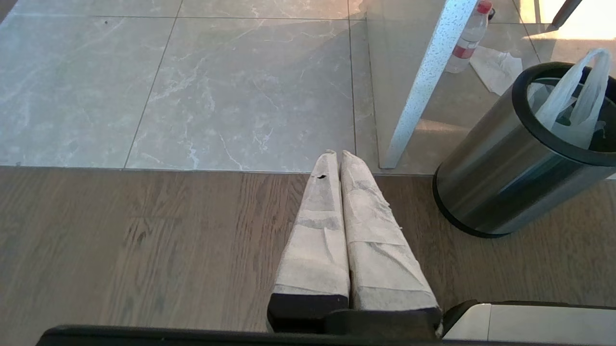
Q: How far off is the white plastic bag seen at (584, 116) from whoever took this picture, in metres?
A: 0.510 meters
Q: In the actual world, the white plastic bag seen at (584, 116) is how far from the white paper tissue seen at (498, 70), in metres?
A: 0.548 meters
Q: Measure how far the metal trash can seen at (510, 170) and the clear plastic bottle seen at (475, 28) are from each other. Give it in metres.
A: 0.512 meters
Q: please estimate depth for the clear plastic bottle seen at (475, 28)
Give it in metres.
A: 0.851 meters
